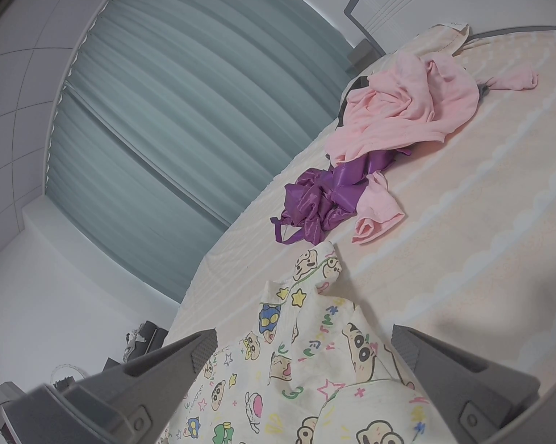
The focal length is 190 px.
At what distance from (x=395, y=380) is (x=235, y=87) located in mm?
1581

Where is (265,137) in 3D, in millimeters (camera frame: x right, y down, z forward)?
(-101, -626, 1345)

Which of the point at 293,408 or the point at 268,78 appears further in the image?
the point at 268,78

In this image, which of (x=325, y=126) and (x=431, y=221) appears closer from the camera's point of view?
(x=431, y=221)

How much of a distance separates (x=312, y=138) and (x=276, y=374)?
143.2cm

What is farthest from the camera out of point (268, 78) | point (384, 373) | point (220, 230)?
point (220, 230)

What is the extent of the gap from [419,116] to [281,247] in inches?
13.74

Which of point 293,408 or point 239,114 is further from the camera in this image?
point 239,114

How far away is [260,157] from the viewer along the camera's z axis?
141.5 centimetres

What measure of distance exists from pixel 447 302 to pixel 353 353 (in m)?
0.087

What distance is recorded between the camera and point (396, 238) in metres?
0.181

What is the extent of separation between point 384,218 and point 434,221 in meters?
0.059

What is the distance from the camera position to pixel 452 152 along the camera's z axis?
176 mm

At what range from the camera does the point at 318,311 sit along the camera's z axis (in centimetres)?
15.1

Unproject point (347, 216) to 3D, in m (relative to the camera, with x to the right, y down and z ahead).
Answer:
(0.105, -0.010, 0.272)

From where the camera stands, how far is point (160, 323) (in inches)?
79.00

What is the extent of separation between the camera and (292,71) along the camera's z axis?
1.130 m

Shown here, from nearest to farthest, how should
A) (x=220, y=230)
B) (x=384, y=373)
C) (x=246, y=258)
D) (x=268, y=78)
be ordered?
(x=384, y=373), (x=246, y=258), (x=268, y=78), (x=220, y=230)

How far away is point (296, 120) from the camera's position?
1279mm

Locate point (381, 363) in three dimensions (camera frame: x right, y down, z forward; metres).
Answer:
(0.074, 0.102, 0.101)

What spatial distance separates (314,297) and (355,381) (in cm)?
7.8

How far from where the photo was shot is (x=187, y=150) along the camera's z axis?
4.620 feet

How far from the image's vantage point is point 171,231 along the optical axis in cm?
175.0
